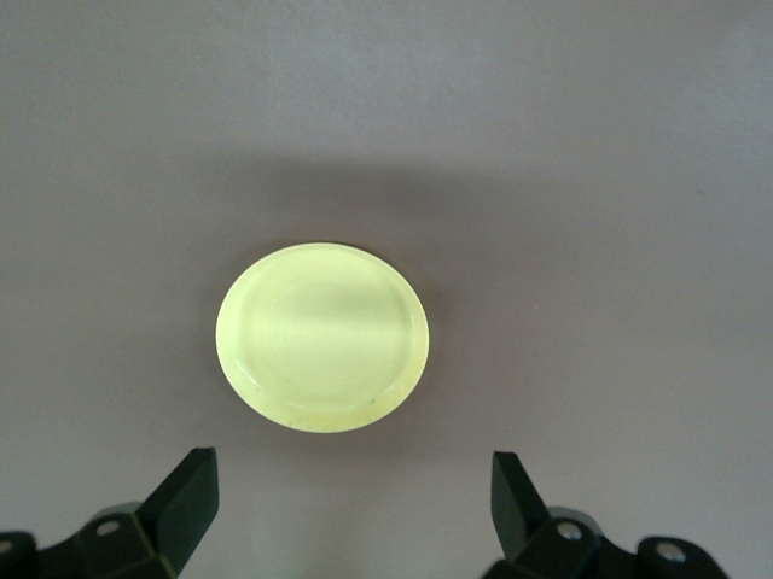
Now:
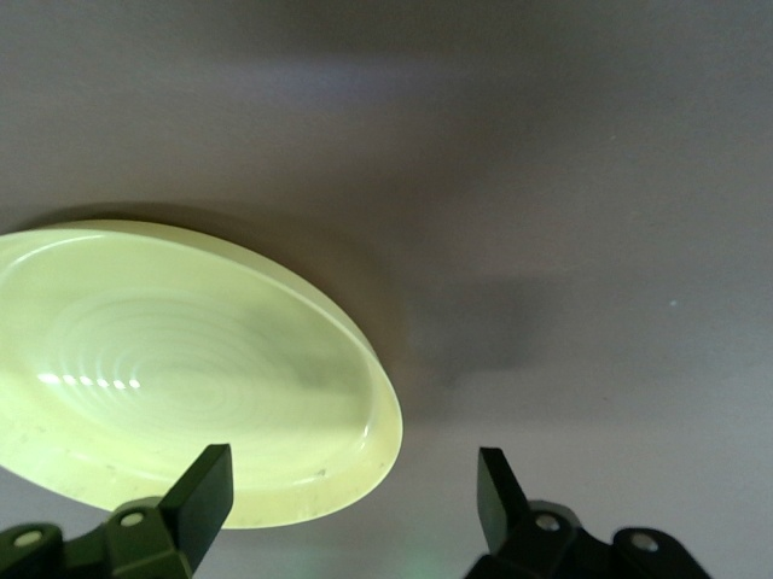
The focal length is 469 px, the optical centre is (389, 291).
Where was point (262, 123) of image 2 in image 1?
[399, 218]
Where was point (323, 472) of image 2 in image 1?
[373, 400]
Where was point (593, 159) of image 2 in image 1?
[504, 243]
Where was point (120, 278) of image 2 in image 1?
[323, 270]
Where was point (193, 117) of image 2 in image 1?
[377, 213]
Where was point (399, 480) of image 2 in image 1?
[410, 413]
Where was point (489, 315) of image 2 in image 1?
[466, 305]
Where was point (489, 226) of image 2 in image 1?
[469, 264]
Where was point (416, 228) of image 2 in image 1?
[443, 262]
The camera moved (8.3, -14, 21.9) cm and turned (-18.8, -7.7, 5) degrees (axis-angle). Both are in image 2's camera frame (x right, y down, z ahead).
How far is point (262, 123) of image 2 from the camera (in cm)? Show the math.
Same point in image 1: (399, 218)
Lens distortion: small
With the camera's turn undone = (399, 218) rotated by (18.8, 7.7, -5) degrees = (453, 40)
Parallax in x = 453 − 262 = 191 px
Pixels from centre = 453 − 389 = 64 px
Depth = (focal length × move right − pixels from centre × move ahead) / parallax = (469 × 8.3 − 64 × 21.9) / 191 = (3892.7 − 1401.6) / 191 = 2491.1 / 191 = 13.0 cm
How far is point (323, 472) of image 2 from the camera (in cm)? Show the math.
Same point in image 1: (373, 400)
Lens distortion: small
With the camera's turn undone = (373, 400) rotated by (18.8, 7.7, -5) degrees = (439, 242)
Parallax in y = 242 − 472 = -230 px
Pixels from centre = 242 − 291 = -49 px
Depth = (focal length × move down − pixels from centre × move ahead) / parallax = (469 × (-14) − (-49) × 21.9) / (-230) = (-6566 − (-1073.1)) / (-230) = -5492.9 / (-230) = 23.9 cm
